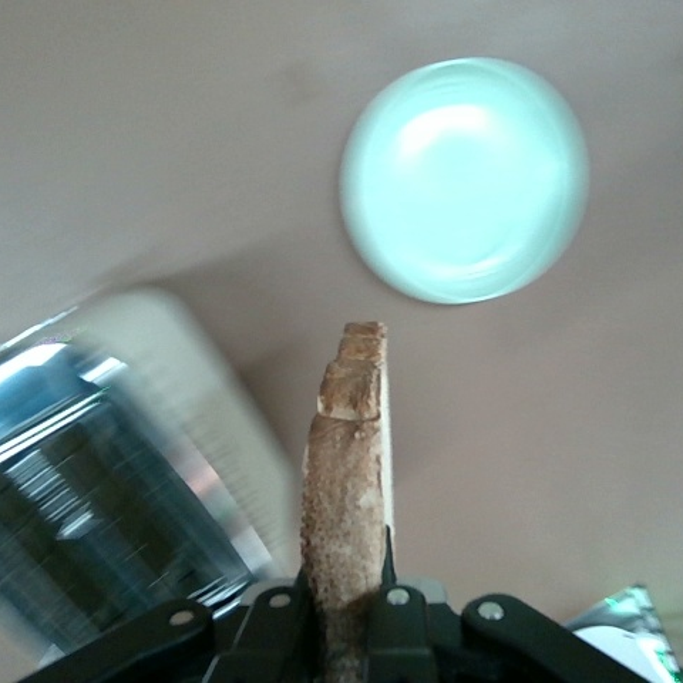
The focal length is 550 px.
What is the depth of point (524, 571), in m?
0.612
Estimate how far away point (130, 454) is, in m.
0.320
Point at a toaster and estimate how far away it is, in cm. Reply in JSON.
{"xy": [59, 483], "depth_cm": 31.8}
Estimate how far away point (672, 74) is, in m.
0.491
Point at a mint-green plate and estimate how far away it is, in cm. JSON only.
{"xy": [467, 178], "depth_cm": 48.0}
